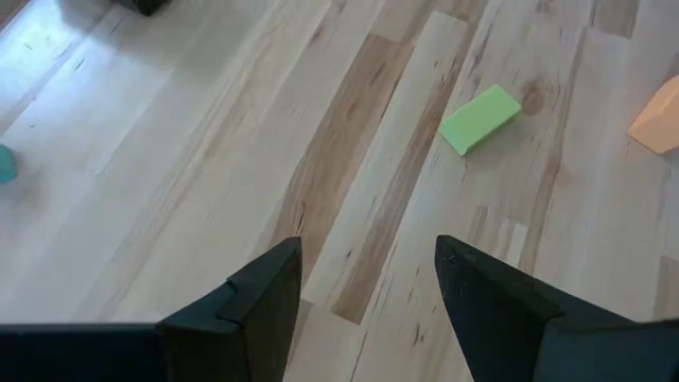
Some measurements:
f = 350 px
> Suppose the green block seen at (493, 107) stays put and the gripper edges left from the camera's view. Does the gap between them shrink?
no
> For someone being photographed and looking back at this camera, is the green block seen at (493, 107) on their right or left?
left
